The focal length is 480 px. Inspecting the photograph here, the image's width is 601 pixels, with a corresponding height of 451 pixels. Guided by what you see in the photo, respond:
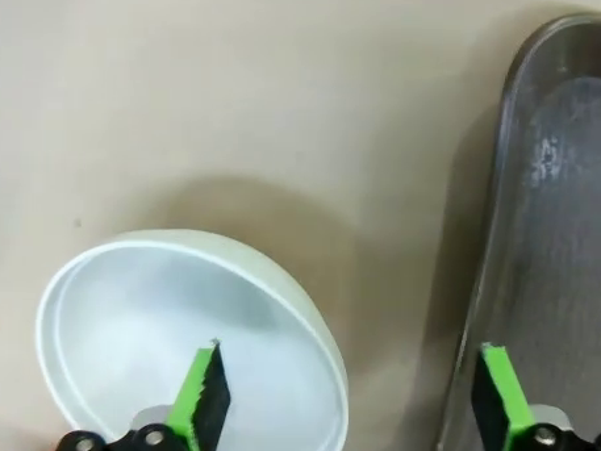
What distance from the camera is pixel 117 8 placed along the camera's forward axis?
156 millimetres

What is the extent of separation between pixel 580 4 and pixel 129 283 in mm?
194

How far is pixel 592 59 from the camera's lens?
0.126 metres

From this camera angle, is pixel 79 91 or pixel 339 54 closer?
pixel 339 54

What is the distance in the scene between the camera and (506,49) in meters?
0.138

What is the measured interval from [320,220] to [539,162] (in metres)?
0.080

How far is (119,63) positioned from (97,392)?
128mm

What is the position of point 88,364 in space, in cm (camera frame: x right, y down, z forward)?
(-8.6, 5.5, 17.3)

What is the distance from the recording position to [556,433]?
0.284ft

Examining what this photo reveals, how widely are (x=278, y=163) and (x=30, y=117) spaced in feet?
0.362

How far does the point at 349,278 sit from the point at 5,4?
0.185 metres

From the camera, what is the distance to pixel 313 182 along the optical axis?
6.50 inches

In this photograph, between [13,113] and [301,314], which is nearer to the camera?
[301,314]

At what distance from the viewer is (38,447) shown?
0.840 ft

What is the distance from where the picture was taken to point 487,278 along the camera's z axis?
0.508ft

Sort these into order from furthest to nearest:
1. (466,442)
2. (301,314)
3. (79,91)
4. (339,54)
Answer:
(466,442) → (79,91) → (339,54) → (301,314)

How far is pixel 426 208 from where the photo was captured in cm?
16.1

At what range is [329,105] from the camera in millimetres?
155

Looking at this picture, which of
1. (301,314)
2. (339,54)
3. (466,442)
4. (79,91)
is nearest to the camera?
(301,314)

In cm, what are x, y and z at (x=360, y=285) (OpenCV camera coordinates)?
(2.2, 2.3, 17.5)

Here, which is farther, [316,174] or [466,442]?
[466,442]

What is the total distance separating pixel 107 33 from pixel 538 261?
18.2 cm

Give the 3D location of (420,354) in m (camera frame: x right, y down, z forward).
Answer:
(0.047, 0.052, 0.181)
